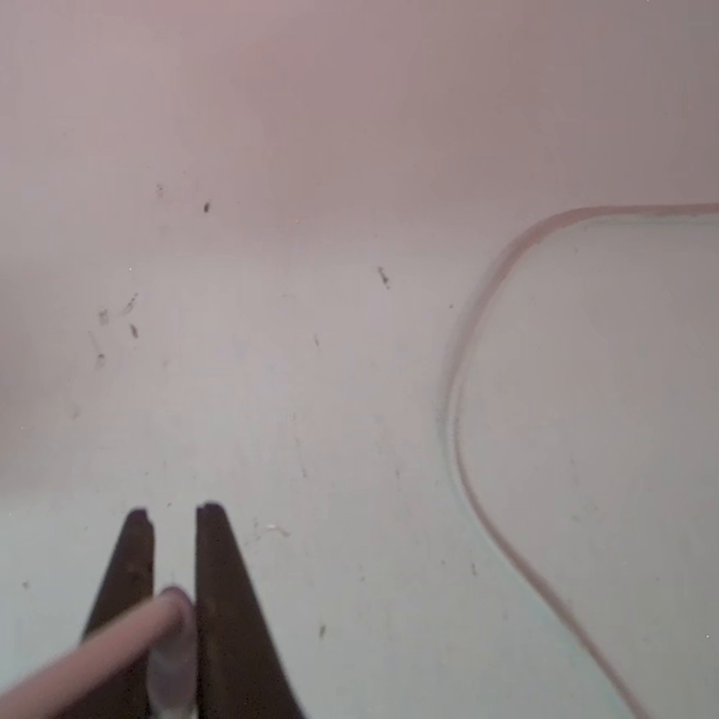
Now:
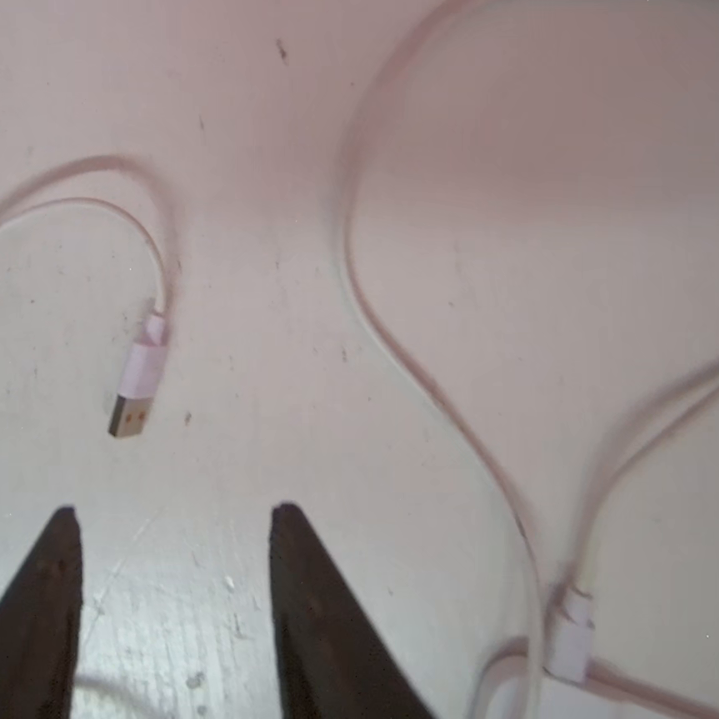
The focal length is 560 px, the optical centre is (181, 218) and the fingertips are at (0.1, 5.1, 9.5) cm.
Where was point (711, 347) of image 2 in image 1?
out of view
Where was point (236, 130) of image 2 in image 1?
[347, 347]
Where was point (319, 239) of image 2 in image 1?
[434, 450]
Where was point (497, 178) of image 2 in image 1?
[599, 393]
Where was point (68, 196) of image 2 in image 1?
[200, 405]
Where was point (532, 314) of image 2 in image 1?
[658, 531]
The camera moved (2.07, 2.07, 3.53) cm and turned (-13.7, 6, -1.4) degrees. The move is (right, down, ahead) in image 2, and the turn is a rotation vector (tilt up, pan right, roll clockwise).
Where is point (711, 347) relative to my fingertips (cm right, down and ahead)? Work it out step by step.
Match in image 1: out of view, so can't triangulate
Depth ≈ 15.5 cm
Right of the camera ≈ 14.7 cm
Down from the camera ≈ 3.3 cm
From the fingertips = (right, down, depth) − fingertips = (14.7, 3.3, 15.5) − (0.1, 5.1, 9.5) = (14.6, -1.8, 6.0) cm
Would the fingertips close on that exact spot? no
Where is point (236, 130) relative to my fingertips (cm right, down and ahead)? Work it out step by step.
Match in image 1: (347, 347)
Lens distortion: small, but non-square pixels can throw off triangulation
Depth ≈ 17.8 cm
Right of the camera ≈ 1.7 cm
Down from the camera ≈ -2.6 cm
From the fingertips = (right, down, depth) − fingertips = (1.7, -2.6, 17.8) − (0.1, 5.1, 9.5) = (1.6, -7.7, 8.3) cm
Would the fingertips close on that exact spot? no
